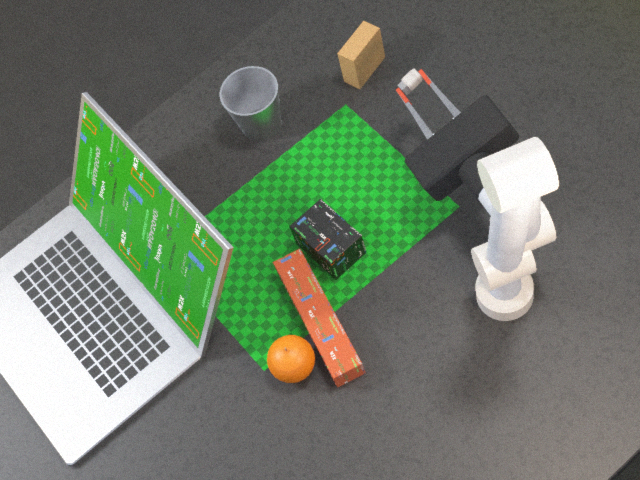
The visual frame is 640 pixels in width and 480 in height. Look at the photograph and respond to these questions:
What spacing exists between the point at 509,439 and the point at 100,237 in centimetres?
67.4

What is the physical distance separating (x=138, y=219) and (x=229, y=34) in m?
1.305

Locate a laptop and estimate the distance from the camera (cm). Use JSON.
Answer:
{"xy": [108, 293], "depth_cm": 159.1}

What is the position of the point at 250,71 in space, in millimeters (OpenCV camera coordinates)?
(-106, -256, 1645)

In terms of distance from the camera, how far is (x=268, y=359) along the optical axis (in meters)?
1.462

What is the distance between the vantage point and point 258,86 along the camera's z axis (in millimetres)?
1670

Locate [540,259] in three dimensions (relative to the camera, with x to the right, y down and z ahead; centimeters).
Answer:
(30.8, 2.7, 151.4)

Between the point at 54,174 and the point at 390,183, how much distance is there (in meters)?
1.263

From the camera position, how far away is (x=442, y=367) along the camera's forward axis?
4.804 feet

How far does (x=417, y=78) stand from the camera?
1.524 meters

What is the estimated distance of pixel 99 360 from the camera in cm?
154.2

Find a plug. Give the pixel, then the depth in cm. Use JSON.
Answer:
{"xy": [410, 81], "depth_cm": 152.6}

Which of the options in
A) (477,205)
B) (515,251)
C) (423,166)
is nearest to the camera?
(515,251)

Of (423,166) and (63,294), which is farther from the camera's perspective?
(63,294)

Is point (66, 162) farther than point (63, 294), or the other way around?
point (66, 162)

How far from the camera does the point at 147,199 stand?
149.0cm

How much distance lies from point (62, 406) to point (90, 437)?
6.6 centimetres

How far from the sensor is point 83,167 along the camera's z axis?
1.601 metres

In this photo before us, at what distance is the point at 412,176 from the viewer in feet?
5.280
